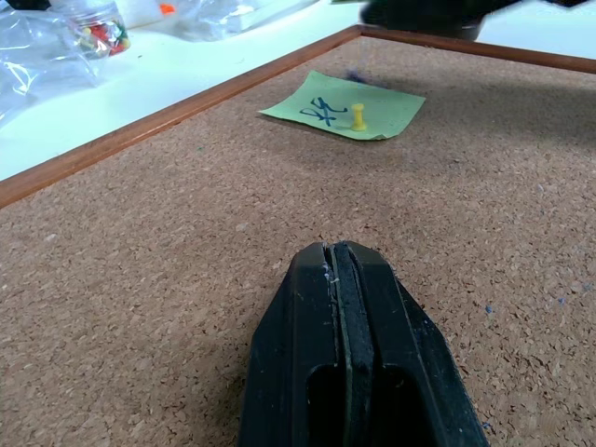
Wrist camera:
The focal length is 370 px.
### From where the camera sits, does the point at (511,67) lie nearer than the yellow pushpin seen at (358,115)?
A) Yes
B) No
B) No

